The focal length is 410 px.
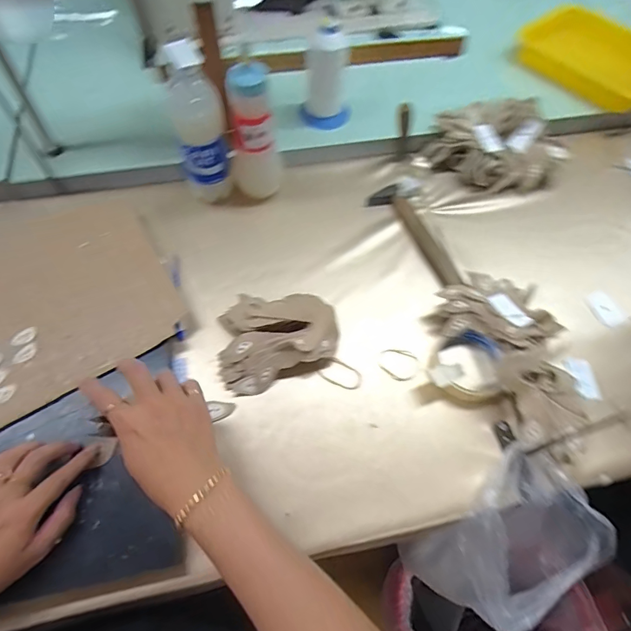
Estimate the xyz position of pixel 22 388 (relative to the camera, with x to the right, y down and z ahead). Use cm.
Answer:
(-31.5, 7.9, 44.4)

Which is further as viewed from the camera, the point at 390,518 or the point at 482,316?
the point at 482,316

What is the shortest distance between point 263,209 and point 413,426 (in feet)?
1.219

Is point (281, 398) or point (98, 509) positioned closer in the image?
point (98, 509)

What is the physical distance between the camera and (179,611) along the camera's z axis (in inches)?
16.03

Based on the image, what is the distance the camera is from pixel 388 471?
449mm

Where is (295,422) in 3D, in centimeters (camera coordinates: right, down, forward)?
(-2.3, 12.0, 46.2)

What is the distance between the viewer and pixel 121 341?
1.534ft

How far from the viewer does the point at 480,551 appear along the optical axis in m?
0.437

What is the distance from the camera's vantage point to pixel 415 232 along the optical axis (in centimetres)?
60.2

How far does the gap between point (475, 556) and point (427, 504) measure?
0.262 ft

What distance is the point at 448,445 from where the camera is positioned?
1.516 feet

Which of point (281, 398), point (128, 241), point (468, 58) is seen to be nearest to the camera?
point (281, 398)

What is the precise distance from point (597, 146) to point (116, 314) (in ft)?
2.552

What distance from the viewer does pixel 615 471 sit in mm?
454

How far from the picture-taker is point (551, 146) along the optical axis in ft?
2.097

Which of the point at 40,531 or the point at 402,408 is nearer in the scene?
the point at 40,531

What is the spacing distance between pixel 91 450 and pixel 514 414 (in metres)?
0.459

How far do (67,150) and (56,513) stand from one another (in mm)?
490

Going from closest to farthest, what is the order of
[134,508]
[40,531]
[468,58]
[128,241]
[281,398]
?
1. [40,531]
2. [134,508]
3. [281,398]
4. [128,241]
5. [468,58]

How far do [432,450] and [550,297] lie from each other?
10.37 inches

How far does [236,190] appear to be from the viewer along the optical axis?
60.3 centimetres

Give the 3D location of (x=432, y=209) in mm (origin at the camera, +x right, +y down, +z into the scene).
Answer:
(176, -161, 624)
